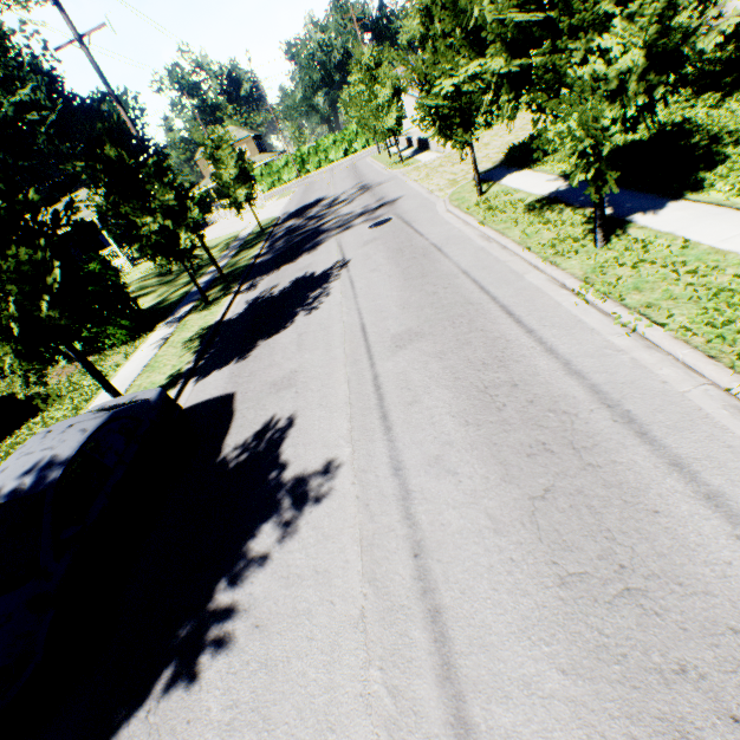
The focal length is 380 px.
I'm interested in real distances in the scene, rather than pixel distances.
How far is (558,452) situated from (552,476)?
355 millimetres

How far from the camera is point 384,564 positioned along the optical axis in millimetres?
3964

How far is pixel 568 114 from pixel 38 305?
928cm

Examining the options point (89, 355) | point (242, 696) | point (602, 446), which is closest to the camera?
point (242, 696)

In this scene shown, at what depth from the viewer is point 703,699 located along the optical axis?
2.46 metres

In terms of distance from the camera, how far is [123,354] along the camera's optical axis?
14.1 meters

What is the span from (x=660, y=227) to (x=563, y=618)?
7544mm

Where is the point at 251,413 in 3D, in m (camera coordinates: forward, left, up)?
(7.40, 2.33, -0.85)

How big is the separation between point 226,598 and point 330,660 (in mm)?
1561

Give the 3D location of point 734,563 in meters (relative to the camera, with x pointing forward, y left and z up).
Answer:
(2.97, -2.87, -1.52)

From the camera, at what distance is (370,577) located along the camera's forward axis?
390 centimetres

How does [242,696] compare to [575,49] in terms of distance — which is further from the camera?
[575,49]

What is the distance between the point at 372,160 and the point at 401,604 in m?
41.4

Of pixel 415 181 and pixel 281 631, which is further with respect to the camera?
pixel 415 181

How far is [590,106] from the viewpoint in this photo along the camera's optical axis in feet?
17.0

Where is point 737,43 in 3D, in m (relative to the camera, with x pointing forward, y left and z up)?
(13.58, -13.03, 11.60)

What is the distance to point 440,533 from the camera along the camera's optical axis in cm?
402

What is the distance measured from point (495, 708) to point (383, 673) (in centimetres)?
92

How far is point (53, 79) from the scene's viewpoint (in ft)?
204

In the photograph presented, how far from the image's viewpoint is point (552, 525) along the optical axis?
145 inches

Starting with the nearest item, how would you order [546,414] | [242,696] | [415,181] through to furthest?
1. [242,696]
2. [546,414]
3. [415,181]

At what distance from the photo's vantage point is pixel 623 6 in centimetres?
522
